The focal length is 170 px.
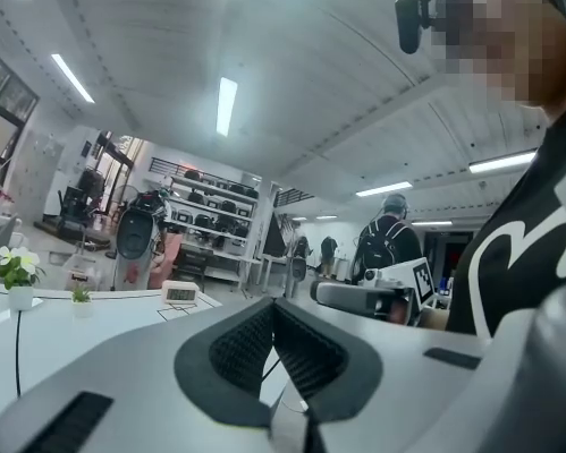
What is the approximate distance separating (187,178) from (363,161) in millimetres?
3428

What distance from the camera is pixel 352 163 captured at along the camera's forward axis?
3045 millimetres

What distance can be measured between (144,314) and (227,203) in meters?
3.211

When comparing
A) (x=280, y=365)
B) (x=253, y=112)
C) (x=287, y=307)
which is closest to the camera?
(x=287, y=307)

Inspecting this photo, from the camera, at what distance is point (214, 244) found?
3.446 meters

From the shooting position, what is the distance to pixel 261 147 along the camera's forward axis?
3.311 metres

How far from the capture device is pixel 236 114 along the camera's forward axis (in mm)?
2359

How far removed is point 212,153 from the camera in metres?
3.687

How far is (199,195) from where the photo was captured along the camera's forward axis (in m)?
3.268

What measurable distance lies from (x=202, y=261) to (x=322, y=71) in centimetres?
323.4

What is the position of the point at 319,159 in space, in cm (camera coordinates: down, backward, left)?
(-123.5, -299.1, -67.8)

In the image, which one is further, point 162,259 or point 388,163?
point 388,163

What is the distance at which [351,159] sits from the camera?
2909 mm

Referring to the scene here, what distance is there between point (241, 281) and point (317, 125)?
10.648 feet

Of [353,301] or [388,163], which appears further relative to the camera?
[388,163]

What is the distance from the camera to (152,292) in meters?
0.556

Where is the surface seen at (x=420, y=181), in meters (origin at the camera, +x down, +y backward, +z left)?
(-0.876, -2.959, -2.826)

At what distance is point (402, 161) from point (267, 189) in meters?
2.877

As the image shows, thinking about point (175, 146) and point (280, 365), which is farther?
point (175, 146)

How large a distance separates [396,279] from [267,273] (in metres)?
3.635

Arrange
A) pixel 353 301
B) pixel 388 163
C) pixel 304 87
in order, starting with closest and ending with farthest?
pixel 353 301 → pixel 304 87 → pixel 388 163

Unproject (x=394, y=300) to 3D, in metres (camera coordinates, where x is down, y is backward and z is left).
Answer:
(0.094, -0.189, -0.140)

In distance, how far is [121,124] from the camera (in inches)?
96.06
